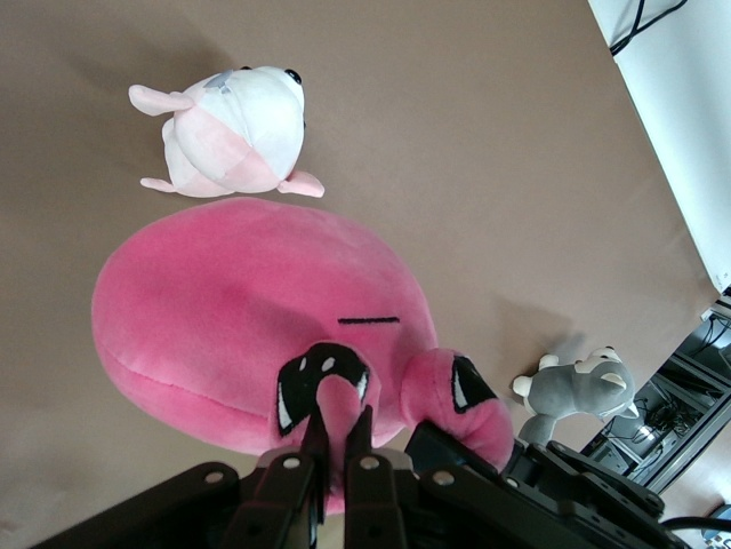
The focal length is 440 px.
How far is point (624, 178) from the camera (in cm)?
76.1
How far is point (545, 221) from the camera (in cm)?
72.9
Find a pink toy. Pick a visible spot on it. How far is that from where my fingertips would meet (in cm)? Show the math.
Where the fingertips would meet: at (341, 447), depth ≈ 16.4 cm
Pink toy: at (244, 311), depth ≈ 19.5 cm
Ahead = object depth - fingertip depth = 19.5 - 16.4 = 3.1 cm
Right of the fingertips ≈ -4.4 cm
Down from the fingertips ≈ -4.8 cm
Straight-line distance = √(ahead² + right² + down²) = √(3.1² + (-4.4)² + (-4.8)²) = 7.2 cm
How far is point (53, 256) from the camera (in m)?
0.46
